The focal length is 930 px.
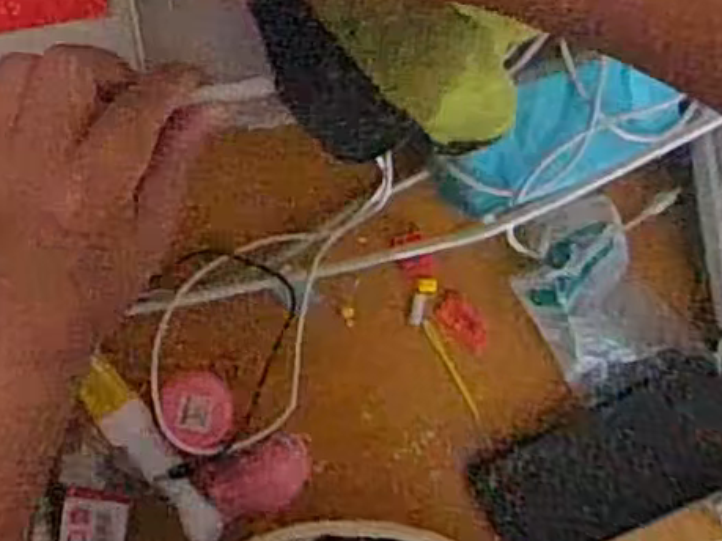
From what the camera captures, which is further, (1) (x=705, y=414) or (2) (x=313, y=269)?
(1) (x=705, y=414)

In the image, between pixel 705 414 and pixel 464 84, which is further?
pixel 705 414

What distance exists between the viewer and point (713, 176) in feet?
1.997

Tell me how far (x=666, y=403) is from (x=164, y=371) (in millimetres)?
319

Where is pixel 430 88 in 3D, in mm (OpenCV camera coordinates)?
(30, -82, 424)

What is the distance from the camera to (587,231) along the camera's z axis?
0.596m

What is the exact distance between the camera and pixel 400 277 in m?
0.614

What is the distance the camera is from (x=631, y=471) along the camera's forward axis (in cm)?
65.0

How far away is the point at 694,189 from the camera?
2.039 ft

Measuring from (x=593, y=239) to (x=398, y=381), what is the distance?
15.0cm

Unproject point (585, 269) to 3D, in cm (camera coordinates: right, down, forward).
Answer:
(13.2, -0.3, 59.6)

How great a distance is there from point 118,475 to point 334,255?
186 mm

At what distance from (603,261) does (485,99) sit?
0.671ft

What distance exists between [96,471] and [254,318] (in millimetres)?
130

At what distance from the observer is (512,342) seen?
24.85 inches

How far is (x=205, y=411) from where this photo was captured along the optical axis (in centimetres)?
56.9

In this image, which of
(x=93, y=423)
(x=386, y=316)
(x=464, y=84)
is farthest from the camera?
(x=386, y=316)

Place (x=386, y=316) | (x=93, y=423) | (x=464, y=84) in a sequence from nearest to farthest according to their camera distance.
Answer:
(x=464, y=84) < (x=93, y=423) < (x=386, y=316)

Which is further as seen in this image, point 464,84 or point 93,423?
point 93,423

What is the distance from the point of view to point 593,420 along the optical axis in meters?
0.640

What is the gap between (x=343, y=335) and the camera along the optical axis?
615mm

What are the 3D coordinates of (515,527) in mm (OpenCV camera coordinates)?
(93, 160, 643)

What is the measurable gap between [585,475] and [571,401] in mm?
49
